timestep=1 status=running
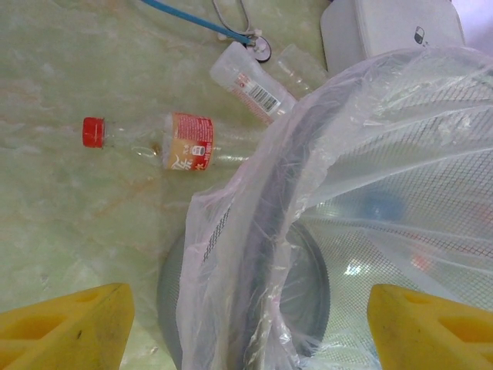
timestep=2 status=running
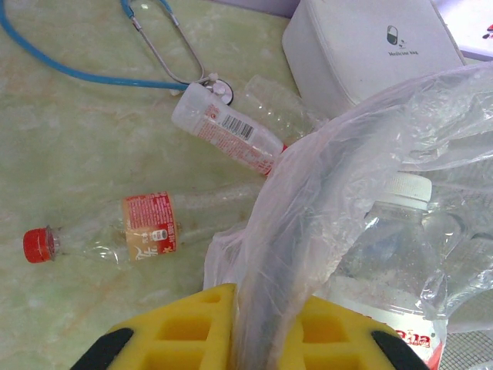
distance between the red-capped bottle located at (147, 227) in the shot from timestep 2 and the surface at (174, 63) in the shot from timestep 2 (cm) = 24.8
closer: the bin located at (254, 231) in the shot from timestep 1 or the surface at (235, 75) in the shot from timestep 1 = bin located at (254, 231) in the shot from timestep 1
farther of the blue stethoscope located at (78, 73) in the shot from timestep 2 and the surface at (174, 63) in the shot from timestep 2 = surface at (174, 63) in the shot from timestep 2
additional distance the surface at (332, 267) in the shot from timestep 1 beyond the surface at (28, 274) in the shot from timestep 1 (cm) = 11.8
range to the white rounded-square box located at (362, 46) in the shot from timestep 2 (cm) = 41.0
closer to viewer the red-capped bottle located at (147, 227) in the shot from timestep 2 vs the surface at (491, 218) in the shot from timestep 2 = surface at (491, 218) in the shot from timestep 2
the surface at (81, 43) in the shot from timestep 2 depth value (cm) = 38.5
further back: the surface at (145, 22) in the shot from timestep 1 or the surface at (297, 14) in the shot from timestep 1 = surface at (297, 14) in the shot from timestep 1
